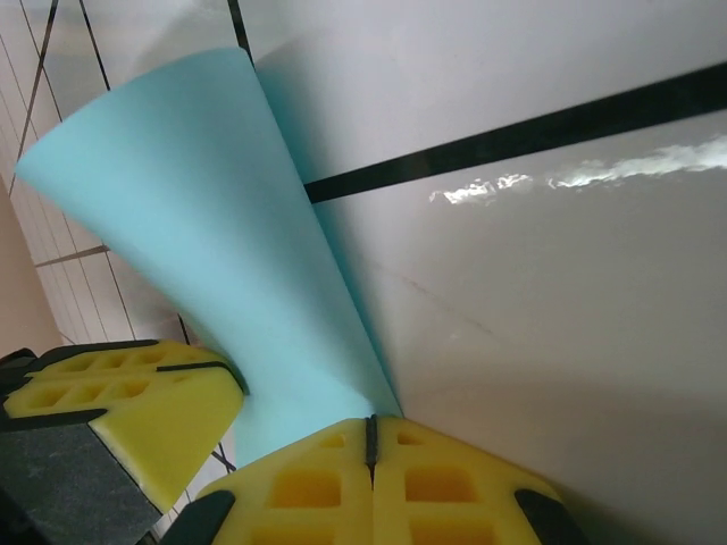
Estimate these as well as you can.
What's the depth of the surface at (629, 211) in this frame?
1.9 inches
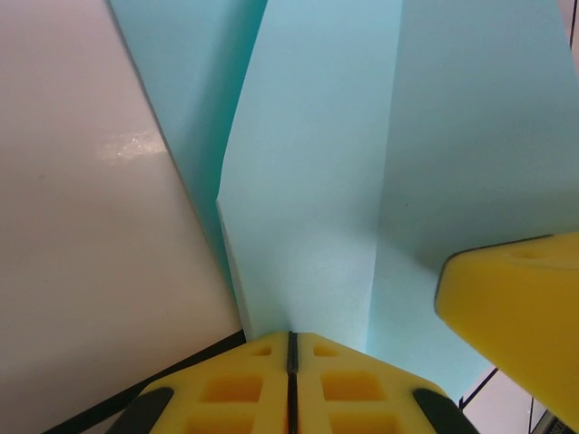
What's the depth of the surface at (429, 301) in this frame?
4.8 inches
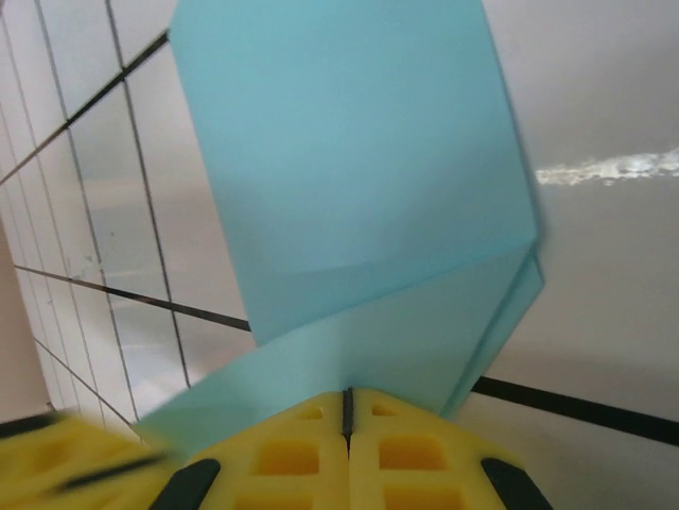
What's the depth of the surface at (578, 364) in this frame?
2.7 inches
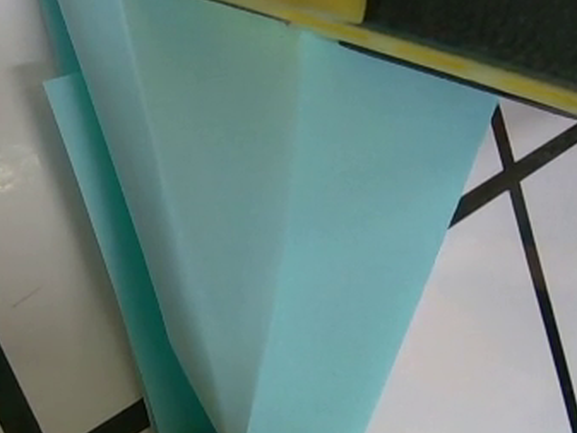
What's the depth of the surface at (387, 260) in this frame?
4.5 inches
